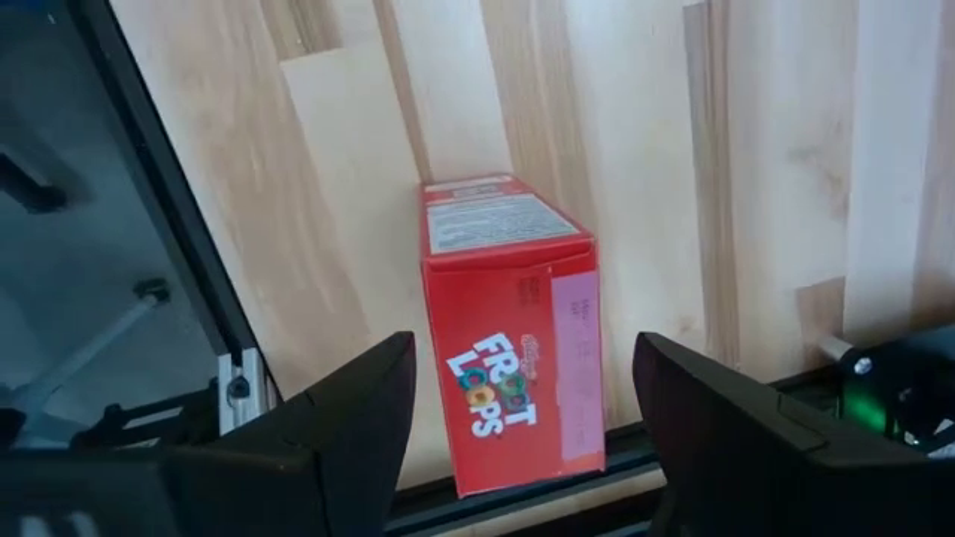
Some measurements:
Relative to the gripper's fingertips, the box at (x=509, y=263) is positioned 0 cm left, 2 cm up and 1 cm forward.
